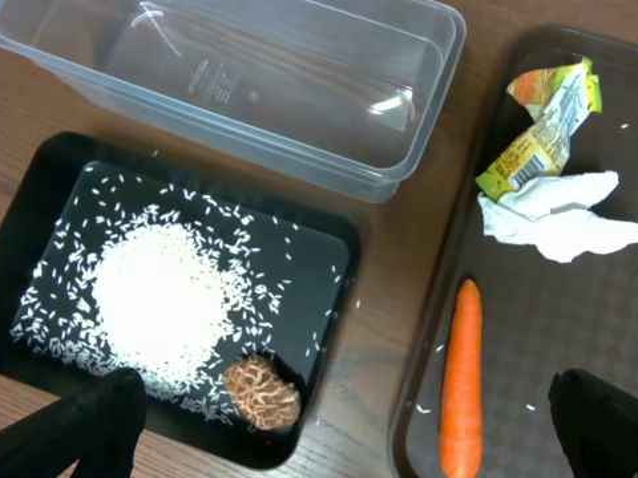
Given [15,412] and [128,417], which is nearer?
[128,417]

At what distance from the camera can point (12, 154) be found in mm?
405

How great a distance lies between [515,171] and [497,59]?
0.126 m

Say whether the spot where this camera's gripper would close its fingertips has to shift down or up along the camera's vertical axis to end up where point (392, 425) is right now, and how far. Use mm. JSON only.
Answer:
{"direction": "down", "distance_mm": 106}

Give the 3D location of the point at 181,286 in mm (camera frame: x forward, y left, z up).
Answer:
(360, 111, -38)

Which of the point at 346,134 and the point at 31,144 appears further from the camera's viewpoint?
the point at 31,144

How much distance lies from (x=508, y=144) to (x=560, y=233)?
9.0 cm

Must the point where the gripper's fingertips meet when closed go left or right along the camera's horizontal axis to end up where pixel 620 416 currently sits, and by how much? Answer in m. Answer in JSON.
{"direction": "right", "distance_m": 0.046}

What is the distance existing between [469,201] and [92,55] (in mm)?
369

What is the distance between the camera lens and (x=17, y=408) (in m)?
0.357

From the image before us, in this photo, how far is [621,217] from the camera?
333mm

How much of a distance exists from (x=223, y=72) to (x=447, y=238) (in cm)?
24.9

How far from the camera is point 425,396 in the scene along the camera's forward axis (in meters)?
0.323

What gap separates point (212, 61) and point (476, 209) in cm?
27.2

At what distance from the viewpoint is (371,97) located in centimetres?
37.6

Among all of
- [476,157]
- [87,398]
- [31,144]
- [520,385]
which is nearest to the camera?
[87,398]

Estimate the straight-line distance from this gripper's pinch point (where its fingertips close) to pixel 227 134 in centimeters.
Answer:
25.0

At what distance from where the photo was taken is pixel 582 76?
12.46 inches

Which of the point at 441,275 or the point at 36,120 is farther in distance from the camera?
the point at 36,120

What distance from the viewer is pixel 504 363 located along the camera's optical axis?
322 mm

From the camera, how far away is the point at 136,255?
1.214ft

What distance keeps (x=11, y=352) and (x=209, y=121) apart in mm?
254

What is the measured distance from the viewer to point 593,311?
0.322 m

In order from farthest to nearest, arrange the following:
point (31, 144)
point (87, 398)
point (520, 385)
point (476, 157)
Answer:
point (31, 144) > point (476, 157) > point (520, 385) > point (87, 398)

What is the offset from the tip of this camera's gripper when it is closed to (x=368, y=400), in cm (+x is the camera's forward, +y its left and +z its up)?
(23.5, -3.2, -9.1)

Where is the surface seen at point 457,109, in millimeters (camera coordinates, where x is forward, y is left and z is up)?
(370, -122, 114)

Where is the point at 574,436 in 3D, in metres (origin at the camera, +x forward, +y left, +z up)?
(0.084, -0.053, -0.041)
